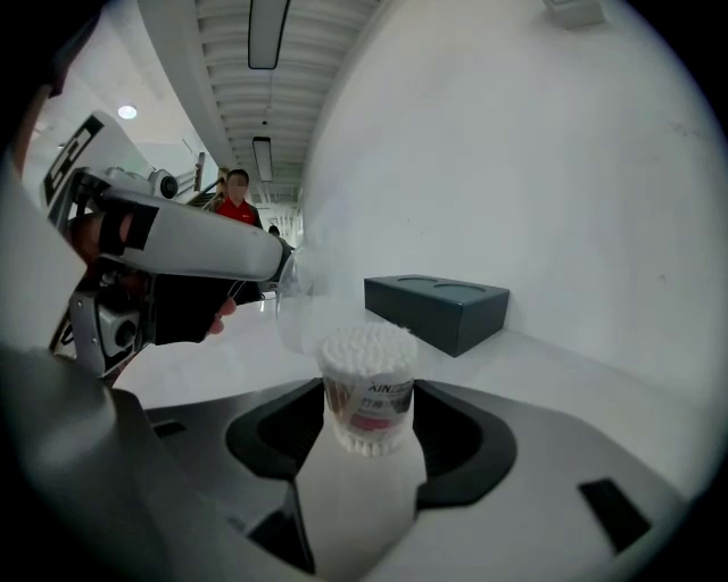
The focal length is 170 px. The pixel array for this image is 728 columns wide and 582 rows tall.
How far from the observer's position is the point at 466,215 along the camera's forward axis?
11.59 inches

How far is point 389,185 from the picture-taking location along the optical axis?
505mm

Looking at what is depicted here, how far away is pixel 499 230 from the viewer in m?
0.242

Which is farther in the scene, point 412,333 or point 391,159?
point 391,159

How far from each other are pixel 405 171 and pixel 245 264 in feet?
1.699

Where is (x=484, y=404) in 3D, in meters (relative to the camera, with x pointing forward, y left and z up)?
(0.060, -0.054, -0.051)

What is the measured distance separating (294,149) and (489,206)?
2799mm

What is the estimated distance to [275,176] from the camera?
8.216 feet

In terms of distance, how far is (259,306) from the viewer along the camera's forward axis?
0.464 metres

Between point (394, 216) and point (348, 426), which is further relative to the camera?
point (394, 216)

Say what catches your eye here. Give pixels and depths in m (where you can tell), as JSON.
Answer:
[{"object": "cotton swab container", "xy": [366, 393], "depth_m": 0.084}, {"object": "dark teal box", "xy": [437, 306], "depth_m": 0.210}, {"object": "lid", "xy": [283, 301]}]

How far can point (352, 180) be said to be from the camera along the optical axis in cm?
75.5

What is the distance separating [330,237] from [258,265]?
117.5cm

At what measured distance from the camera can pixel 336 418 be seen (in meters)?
0.099

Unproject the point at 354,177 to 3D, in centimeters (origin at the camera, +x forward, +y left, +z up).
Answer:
(72.7, 5.5, 53.9)

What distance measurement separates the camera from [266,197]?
2.924 m

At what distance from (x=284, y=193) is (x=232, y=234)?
383.8 centimetres

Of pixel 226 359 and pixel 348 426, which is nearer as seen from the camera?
pixel 348 426
